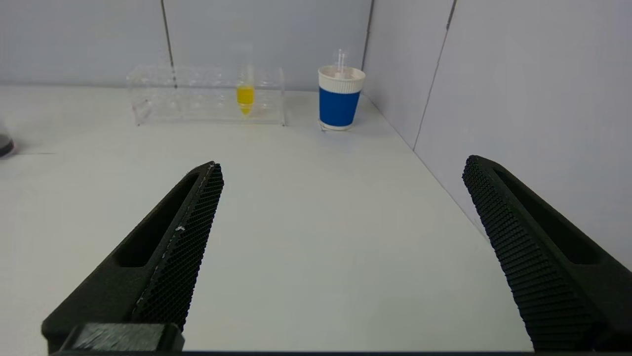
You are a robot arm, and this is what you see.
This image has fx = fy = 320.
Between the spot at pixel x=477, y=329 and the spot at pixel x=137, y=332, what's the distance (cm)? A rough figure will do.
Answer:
About 27 centimeters
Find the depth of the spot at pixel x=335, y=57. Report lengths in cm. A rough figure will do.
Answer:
About 69 centimeters
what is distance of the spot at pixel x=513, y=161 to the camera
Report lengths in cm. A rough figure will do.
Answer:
About 31 centimeters
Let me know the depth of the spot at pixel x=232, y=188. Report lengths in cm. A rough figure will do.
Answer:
About 39 centimeters
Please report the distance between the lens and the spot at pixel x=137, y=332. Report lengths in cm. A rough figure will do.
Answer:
About 6 centimeters
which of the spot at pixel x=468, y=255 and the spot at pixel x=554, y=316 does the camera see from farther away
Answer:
The spot at pixel x=468, y=255
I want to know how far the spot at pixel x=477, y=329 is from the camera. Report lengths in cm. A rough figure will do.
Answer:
About 26 centimeters
